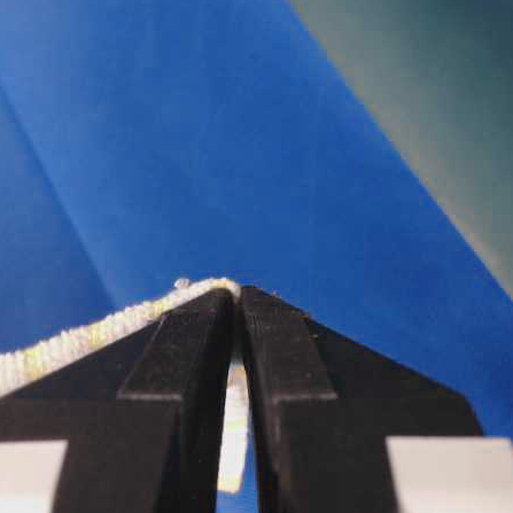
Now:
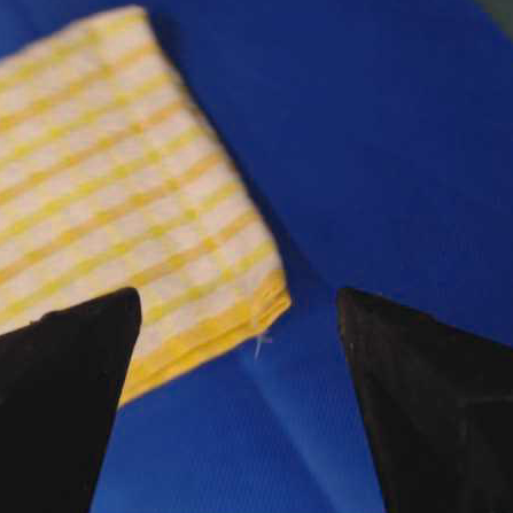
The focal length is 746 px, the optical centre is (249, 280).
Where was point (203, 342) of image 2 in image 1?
hidden
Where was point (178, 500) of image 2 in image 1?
out of view
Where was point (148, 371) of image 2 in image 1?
hidden
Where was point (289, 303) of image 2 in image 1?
hidden
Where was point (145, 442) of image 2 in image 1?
out of view
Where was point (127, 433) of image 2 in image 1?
hidden
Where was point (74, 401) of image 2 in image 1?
on the gripper
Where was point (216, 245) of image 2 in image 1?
hidden
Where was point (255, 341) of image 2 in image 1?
hidden
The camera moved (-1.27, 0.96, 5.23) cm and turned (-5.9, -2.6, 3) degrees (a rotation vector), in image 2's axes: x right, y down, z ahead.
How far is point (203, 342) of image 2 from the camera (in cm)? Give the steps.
Match in image 1: hidden, so can't triangulate
Depth ≈ 24.2 cm
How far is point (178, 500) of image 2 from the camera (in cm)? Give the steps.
Match in image 1: out of view, so can't triangulate
Depth ≈ 23.1 cm
